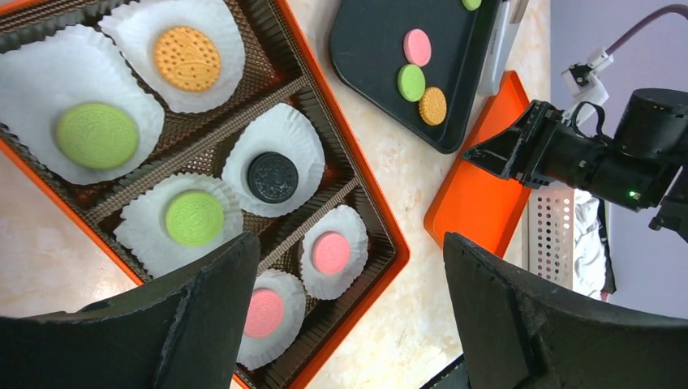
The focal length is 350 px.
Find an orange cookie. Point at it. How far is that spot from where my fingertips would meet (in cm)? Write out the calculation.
Where the fingertips would meet: pixel (349, 240), depth ≈ 14.9 cm
Orange cookie: pixel (185, 54), depth ≈ 26.2 cm
Forward = object depth - fingertip depth = 26.2 - 14.9 = 11.3 cm
Right of the fingertips ≈ -12.4 cm
Down from the fingertips ≈ -12.5 cm
Distance = √(forward² + right² + down²) = √(11.3² + (-12.4)² + (-12.5)²) = 20.9 cm
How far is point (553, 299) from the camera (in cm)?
7.8
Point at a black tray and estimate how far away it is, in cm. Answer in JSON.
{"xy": [373, 22], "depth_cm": 39.3}
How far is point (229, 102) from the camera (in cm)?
29.4
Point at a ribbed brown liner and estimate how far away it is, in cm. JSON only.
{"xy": [201, 135], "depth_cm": 25.7}
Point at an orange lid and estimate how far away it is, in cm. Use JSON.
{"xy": [479, 203], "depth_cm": 55.8}
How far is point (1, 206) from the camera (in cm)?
21.6
